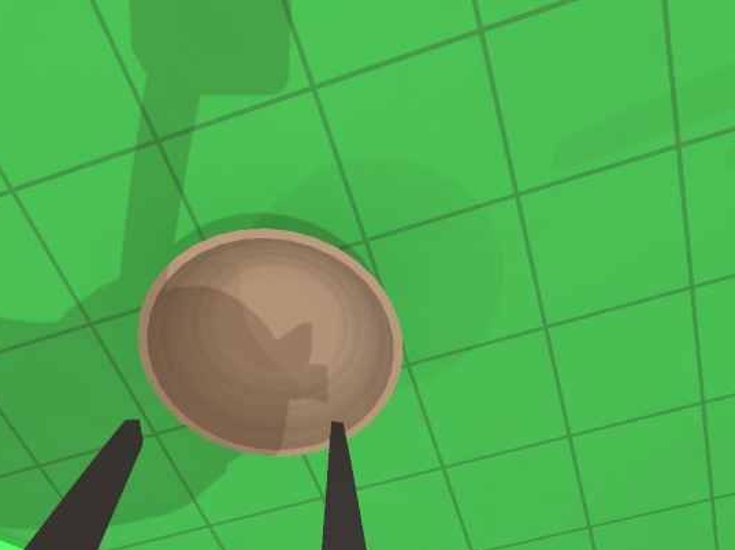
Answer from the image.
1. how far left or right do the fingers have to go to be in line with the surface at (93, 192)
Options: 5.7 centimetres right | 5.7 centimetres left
5.7 centimetres left
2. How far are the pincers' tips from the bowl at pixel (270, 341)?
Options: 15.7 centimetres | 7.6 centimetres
7.6 centimetres
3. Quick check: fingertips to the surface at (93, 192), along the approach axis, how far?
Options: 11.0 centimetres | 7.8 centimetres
7.8 centimetres
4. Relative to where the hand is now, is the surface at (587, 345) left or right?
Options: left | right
right
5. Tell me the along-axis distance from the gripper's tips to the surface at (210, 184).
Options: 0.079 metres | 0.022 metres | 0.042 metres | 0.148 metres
0.079 metres
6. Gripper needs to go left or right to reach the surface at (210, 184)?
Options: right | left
left
